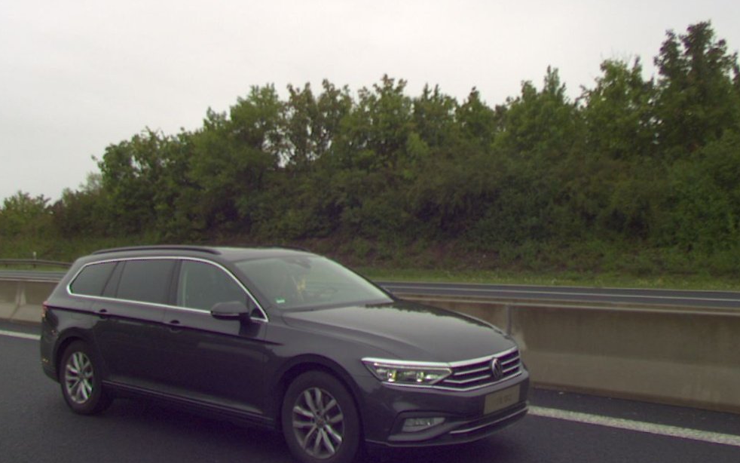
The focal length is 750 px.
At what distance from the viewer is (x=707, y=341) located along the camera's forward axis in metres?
6.82

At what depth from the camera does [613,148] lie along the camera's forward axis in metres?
34.5

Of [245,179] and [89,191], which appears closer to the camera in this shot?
[245,179]

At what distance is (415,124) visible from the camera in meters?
40.0

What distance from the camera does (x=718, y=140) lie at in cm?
3145

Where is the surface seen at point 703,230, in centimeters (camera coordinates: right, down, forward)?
(1263, -5, 2948)

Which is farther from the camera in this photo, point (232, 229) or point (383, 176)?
point (232, 229)

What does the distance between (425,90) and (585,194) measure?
13117 millimetres

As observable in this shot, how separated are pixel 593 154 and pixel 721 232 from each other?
7.58 m

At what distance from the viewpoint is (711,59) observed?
32669 mm

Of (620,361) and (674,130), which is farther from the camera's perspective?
(674,130)

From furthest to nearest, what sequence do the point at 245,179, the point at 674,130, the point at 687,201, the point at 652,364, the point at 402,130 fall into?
the point at 245,179 > the point at 402,130 > the point at 674,130 > the point at 687,201 > the point at 652,364

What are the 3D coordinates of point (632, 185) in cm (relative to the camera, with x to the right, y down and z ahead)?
(1062, -183, 3134)

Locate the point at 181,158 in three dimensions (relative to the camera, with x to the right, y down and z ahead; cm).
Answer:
(-1265, -472, 4967)

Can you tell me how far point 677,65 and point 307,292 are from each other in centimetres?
3115

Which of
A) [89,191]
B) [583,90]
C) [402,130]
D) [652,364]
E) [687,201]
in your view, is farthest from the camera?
[89,191]

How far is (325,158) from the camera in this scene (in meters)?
43.1

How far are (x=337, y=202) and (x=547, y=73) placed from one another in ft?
40.2

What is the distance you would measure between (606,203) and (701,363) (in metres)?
26.4

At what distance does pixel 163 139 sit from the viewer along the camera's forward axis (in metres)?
54.1

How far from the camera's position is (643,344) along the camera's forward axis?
7.14 meters

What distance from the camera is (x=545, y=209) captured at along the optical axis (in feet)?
112

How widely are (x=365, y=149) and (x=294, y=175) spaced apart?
5450 millimetres
